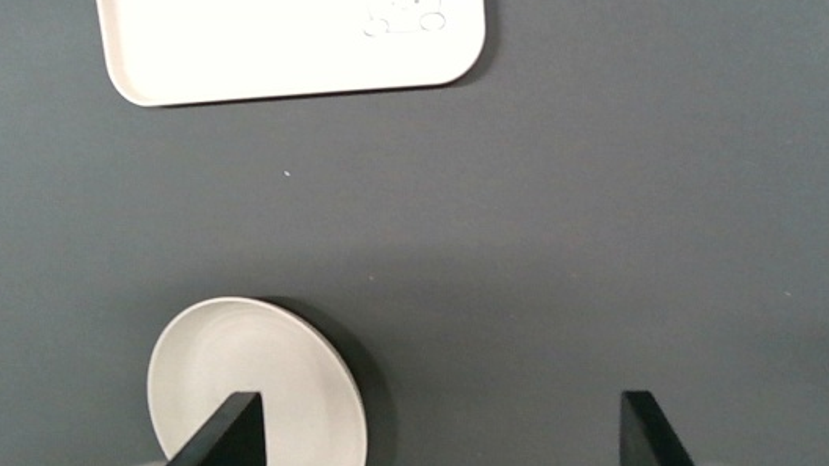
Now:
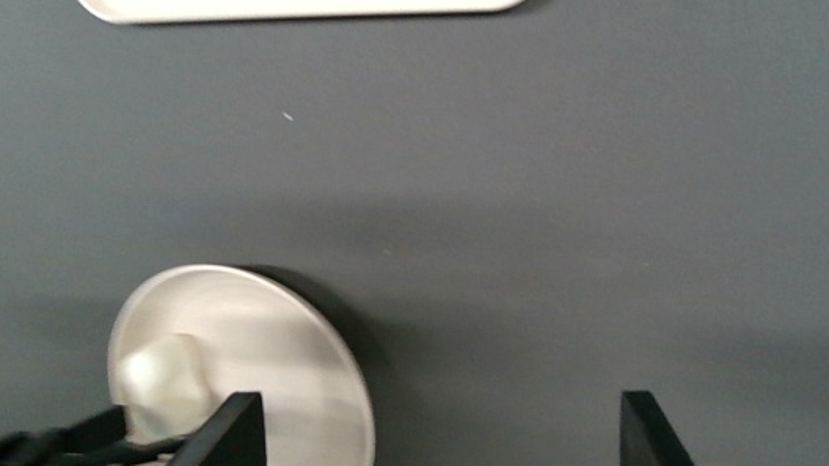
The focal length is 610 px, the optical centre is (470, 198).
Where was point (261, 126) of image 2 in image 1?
[265, 182]
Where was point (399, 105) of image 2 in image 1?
[374, 161]
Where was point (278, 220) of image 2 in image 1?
[282, 258]
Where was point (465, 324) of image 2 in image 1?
[437, 334]
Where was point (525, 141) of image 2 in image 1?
[473, 184]
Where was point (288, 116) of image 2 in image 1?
[287, 173]
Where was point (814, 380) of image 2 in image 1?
[715, 362]
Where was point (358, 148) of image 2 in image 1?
[344, 196]
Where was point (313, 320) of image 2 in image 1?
[314, 339]
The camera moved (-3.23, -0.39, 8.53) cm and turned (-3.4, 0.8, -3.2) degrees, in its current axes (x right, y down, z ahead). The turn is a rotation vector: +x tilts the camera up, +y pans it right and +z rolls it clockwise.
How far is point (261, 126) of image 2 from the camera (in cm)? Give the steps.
Match in image 1: (265, 182)
Lens distortion: small
Without the rotation = (265, 182) rotated by (3.4, -0.8, 3.2) degrees = (257, 134)
Disparity in y = 134 - 126 = 8 px, too small to triangulate
Depth by eye ≈ 37.1 cm
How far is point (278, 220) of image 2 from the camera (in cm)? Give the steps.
Match in image 1: (282, 258)
Lens distortion: small
Without the rotation = (282, 258) rotated by (3.4, -0.8, 3.2) degrees = (271, 211)
Disparity in y = 211 - 220 = -9 px, too small to triangulate
Depth by eye ≈ 38.2 cm
